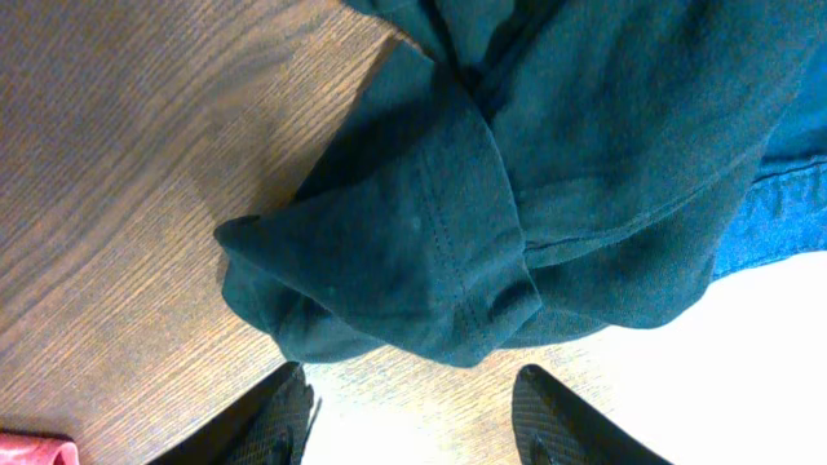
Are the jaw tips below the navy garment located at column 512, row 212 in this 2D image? Yes
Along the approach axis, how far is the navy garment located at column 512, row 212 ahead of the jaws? 44 millimeters
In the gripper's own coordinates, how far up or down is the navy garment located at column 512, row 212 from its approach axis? Up 25 millimeters
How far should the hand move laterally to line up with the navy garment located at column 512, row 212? Right 30 millimeters
